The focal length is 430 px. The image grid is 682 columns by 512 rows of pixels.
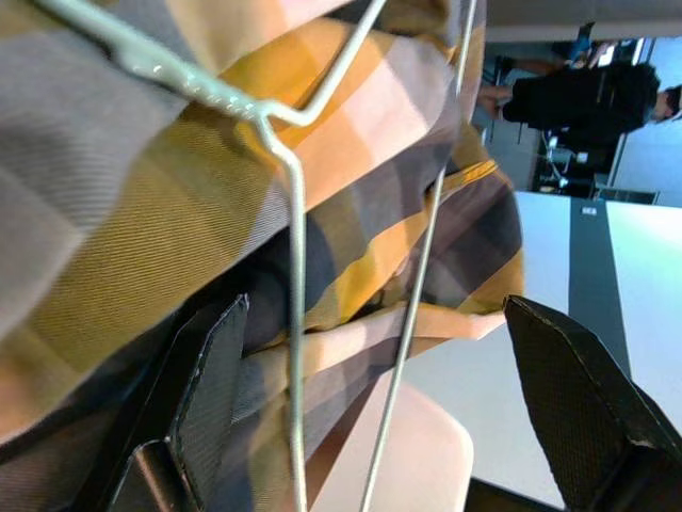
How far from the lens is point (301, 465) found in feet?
0.453

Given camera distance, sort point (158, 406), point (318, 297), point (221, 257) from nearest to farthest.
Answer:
point (158, 406) < point (221, 257) < point (318, 297)

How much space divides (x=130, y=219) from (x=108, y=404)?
4.0 centimetres

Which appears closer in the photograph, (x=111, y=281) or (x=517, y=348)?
(x=111, y=281)

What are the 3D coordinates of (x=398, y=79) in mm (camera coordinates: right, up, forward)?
(18, 50, 130)

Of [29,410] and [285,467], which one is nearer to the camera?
[29,410]

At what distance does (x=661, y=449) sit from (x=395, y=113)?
0.103 m

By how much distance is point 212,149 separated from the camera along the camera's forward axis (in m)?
0.089

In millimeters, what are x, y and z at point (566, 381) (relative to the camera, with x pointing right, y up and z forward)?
(44, -26, 82)

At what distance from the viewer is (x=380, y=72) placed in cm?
12.3

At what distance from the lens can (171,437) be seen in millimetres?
64

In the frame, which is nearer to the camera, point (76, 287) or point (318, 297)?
point (76, 287)

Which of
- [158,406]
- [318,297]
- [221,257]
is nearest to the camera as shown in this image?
[158,406]

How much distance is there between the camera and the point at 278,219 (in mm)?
105

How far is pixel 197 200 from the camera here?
0.087m

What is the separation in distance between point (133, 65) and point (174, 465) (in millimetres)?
62

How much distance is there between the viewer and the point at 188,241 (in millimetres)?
87

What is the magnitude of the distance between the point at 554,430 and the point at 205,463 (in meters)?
0.067

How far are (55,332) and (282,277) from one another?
52mm

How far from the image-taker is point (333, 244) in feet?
0.429

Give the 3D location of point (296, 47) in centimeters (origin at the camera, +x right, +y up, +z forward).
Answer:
(-0.9, 4.6, 9.9)

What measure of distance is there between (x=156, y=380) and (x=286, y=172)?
0.053m

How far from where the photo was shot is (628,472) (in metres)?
0.069
